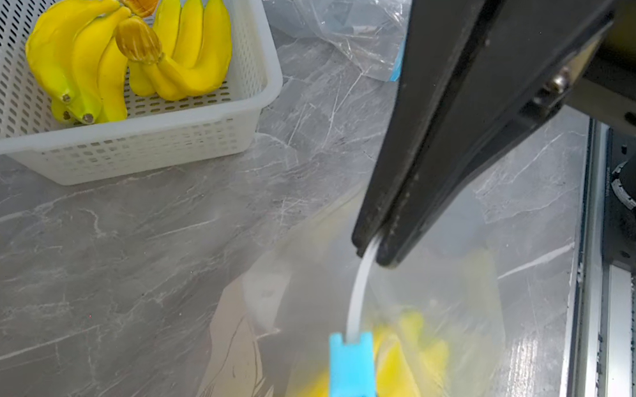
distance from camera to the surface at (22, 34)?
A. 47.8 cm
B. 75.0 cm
A

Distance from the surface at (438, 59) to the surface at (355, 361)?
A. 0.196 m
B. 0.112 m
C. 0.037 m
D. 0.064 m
D

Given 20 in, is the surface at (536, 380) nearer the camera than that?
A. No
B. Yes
B

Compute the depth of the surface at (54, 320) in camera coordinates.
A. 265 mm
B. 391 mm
B

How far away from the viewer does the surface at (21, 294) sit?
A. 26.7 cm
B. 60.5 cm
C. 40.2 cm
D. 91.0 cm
C

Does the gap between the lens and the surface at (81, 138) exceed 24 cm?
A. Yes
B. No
A

